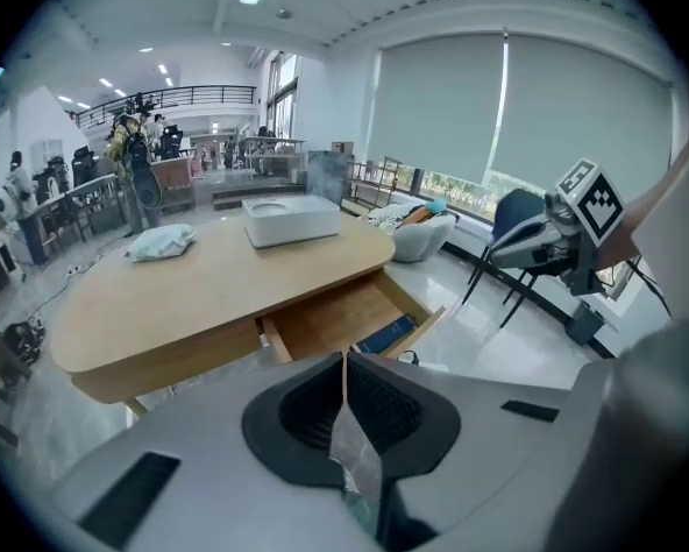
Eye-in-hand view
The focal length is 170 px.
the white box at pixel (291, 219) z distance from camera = 43 cm.
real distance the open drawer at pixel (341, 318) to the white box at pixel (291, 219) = 28 cm.
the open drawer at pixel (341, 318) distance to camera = 42 cm.
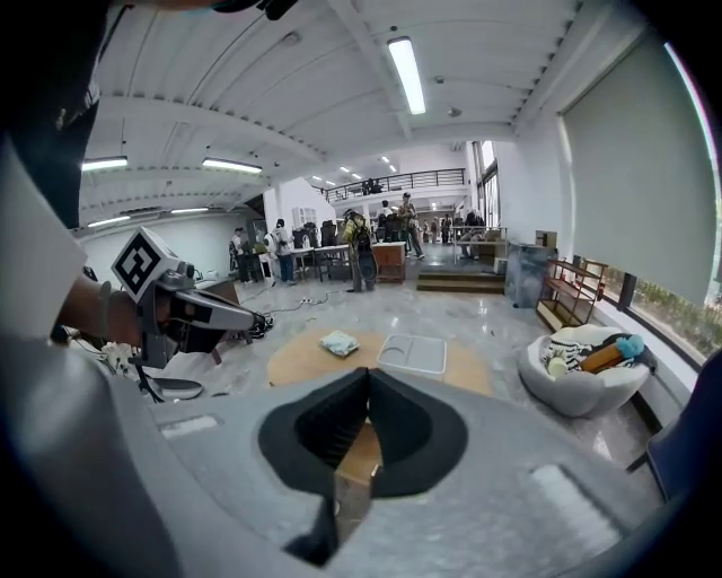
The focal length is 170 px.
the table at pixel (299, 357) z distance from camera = 80 cm.
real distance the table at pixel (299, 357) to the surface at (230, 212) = 668 cm.
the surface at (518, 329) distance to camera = 142 cm.
